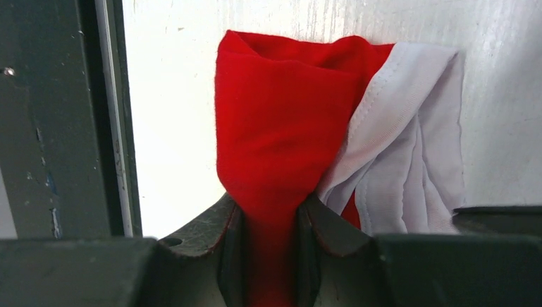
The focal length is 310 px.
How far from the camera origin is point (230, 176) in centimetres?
10.3

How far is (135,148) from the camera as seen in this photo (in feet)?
0.656

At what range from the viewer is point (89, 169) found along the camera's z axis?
0.227 m

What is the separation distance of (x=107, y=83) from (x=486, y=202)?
0.220 m

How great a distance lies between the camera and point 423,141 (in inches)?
4.75

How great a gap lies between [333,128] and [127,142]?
0.152m

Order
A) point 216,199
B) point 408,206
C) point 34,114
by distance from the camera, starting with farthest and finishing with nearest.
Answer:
point 34,114, point 216,199, point 408,206

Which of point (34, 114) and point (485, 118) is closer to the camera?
point (485, 118)

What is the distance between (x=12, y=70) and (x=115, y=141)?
10.5cm

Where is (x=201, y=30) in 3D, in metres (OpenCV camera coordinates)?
(-0.036, -0.063, 0.156)

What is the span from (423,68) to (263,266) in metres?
0.091

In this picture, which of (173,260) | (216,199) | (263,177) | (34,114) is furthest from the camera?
(34,114)

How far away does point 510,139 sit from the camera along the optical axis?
0.112m

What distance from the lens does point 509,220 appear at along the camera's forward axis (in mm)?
66

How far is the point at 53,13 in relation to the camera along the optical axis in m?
0.197

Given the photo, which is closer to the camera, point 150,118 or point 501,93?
point 501,93

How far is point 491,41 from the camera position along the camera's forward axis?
0.106 meters

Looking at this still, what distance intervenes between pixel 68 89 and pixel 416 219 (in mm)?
231

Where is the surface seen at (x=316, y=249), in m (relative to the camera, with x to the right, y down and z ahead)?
(0.011, 0.023, 0.075)

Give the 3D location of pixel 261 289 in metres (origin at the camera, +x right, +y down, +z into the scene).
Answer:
(-0.004, 0.050, 0.113)

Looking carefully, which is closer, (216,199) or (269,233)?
(269,233)

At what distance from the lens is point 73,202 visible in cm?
24.6

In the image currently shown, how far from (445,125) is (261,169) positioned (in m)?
0.075
